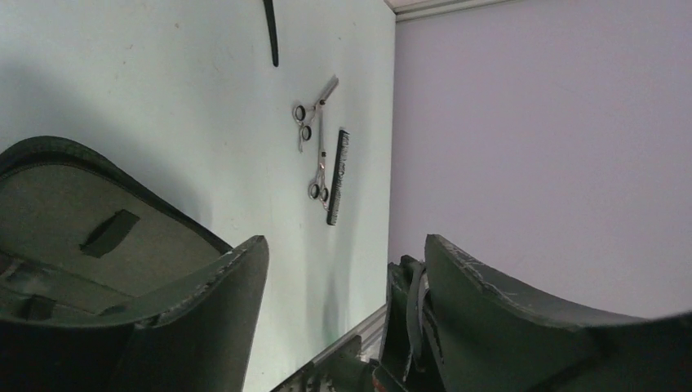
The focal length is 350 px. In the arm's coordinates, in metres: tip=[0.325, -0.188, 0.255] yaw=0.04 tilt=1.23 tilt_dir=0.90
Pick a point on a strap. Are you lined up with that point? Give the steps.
Strap: at (108, 234)
Going straight down, the gripper lands at: (83, 213)
Offset right in the picture ≈ 0.018 m
Offset up in the picture ≈ -0.019 m
Picture right, in the arm's axes = (cos(yaw), sin(yaw)) = (cos(0.04), sin(0.04)) = (0.999, 0.040)
Picture up, in the arm's axes = (-sin(yaw), cos(yaw)) = (-0.040, 0.999)
Move = offset right * picture right + offset up * picture up = 0.018 * (0.999, 0.040) + (-0.019) * (-0.040, 0.999) = (0.019, -0.018) m
Target = tip + move = (0.325, -0.188) + (0.019, -0.018) = (0.344, -0.206) m
Distance to move = sqrt(0.019^2 + (-0.018)^2) = 0.026 m
Lined up (within 0.02 m)? 0.026 >= 0.02, so no
